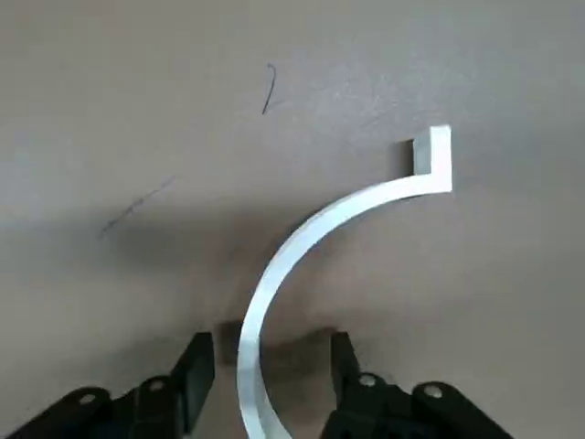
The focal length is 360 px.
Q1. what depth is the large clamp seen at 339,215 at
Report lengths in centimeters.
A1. approximately 13.6 centimeters

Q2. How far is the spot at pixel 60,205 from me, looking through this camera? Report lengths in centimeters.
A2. approximately 15.2 centimeters

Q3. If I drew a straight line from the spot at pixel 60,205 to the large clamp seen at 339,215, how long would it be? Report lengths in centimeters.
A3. approximately 12.0 centimeters

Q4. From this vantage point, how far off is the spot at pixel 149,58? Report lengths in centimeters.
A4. approximately 14.7 centimeters

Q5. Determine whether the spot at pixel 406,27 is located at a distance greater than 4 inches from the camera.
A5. yes

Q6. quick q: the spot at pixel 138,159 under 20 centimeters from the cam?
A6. yes

